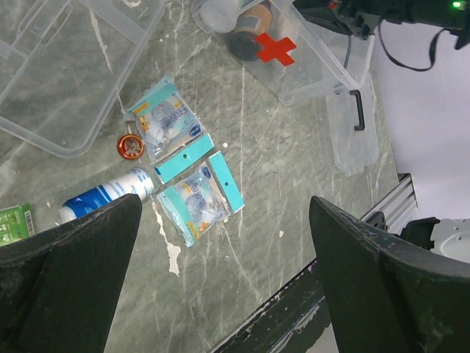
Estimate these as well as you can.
Question: In this wrist-cam shot, is the green box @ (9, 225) on the left or the right side of the fingers?
Answer: left

Question: What's the distance between the gripper's fingertips and the white bottle @ (136, 182) (inches)?
Answer: 6.6 inches

Question: How far forward along the gripper's pointing direction does the green box sit relative to the gripper's fingertips (inches)?
Answer: 1.2 inches

